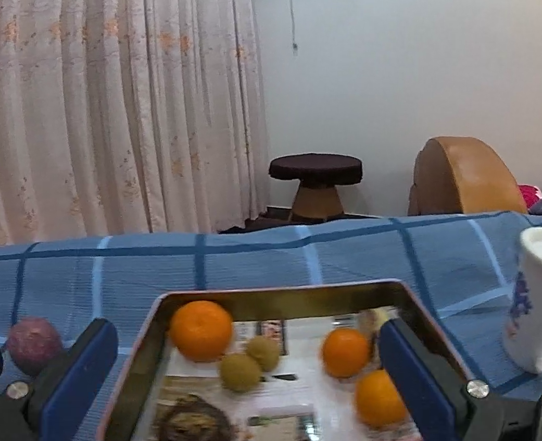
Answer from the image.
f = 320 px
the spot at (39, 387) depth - 0.06 metres.
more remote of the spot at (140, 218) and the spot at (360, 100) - The spot at (360, 100).
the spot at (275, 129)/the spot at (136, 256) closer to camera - The spot at (136, 256).
